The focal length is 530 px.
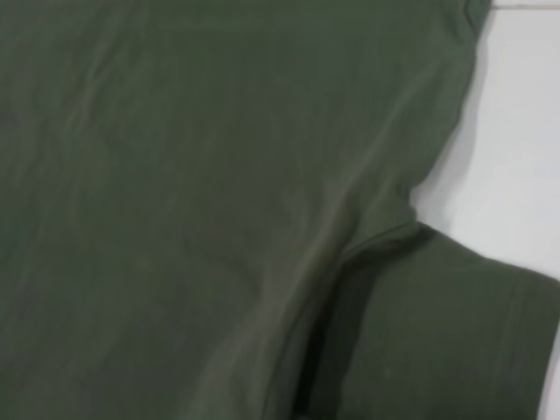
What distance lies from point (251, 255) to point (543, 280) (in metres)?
0.137

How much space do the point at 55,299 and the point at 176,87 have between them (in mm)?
154

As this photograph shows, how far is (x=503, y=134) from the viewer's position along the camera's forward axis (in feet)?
0.891

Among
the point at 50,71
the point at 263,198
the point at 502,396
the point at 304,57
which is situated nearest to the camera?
the point at 502,396

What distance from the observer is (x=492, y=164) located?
26.5cm

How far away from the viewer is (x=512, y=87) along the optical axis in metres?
0.284

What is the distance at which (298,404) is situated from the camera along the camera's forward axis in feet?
0.768

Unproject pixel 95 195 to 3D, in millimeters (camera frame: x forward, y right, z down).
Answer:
(330, -117, -10)

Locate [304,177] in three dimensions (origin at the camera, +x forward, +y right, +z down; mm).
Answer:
(290, 10, -19)

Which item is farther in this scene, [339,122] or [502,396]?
[339,122]

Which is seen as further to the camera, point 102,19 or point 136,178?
point 102,19

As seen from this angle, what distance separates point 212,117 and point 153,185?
0.185ft

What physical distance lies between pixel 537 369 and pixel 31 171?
1.046 ft

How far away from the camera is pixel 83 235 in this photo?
317mm

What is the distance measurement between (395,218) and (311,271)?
0.050 m

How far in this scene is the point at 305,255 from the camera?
256mm

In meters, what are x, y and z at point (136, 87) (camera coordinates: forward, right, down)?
(0.368, -0.102, -0.086)

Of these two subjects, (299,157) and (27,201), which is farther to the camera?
(27,201)

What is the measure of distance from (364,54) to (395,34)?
23 millimetres

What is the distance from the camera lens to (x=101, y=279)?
29.9 cm

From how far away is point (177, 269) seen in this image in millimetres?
287

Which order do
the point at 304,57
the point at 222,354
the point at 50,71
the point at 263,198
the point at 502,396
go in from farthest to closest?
the point at 50,71
the point at 304,57
the point at 263,198
the point at 222,354
the point at 502,396

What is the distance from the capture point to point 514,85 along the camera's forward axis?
0.933 feet
